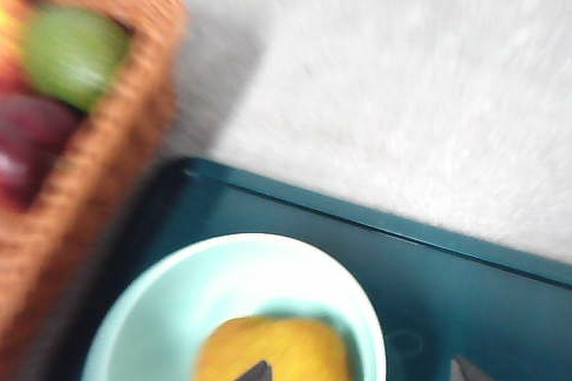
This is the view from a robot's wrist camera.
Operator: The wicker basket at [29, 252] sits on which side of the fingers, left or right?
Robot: left
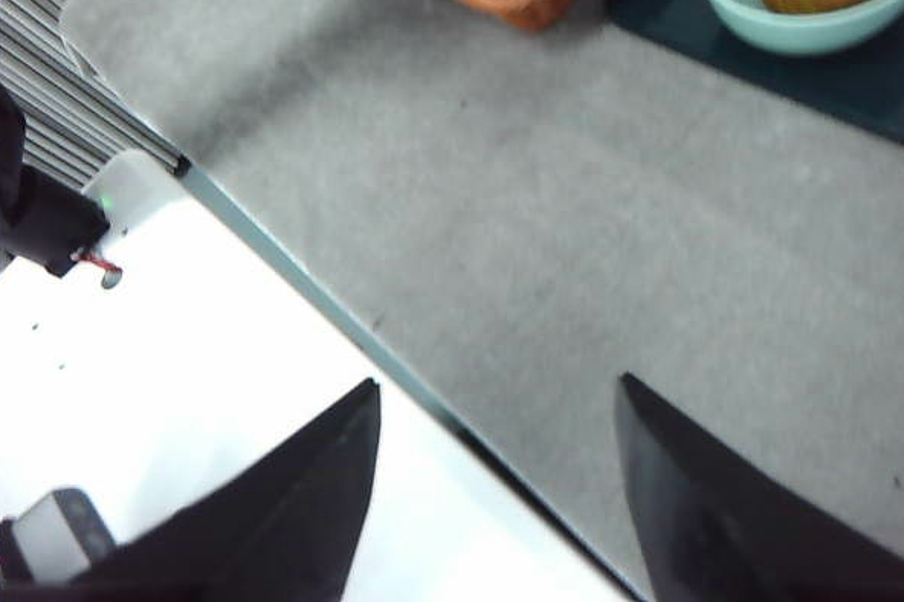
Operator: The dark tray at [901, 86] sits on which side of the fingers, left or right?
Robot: right
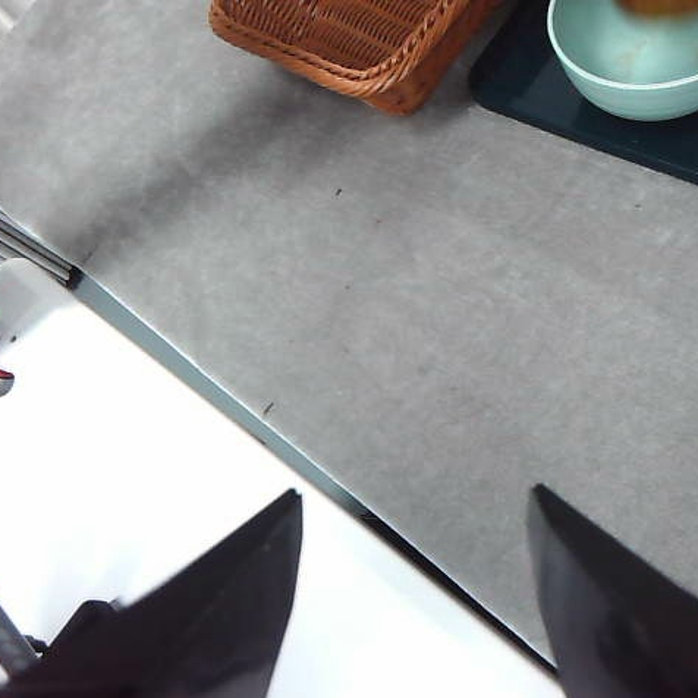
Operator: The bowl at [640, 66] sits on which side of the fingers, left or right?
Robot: right
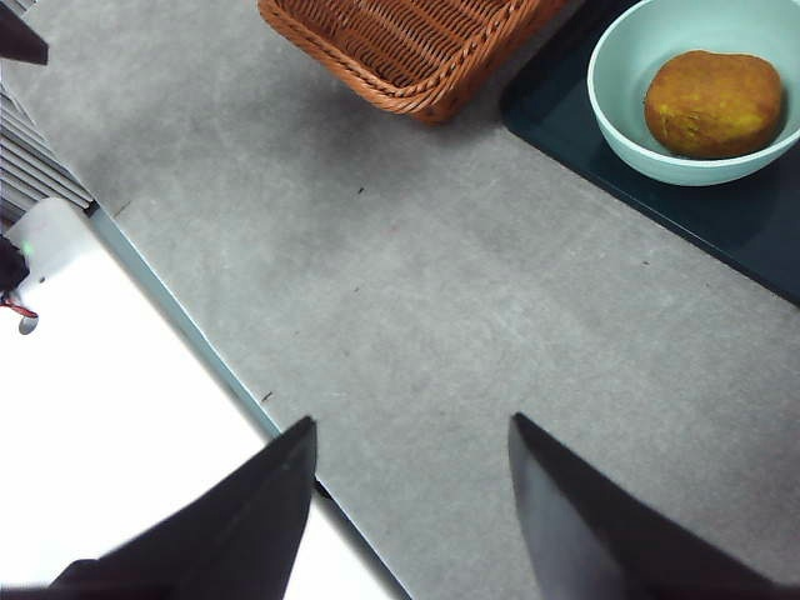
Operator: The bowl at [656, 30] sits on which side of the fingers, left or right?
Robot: right
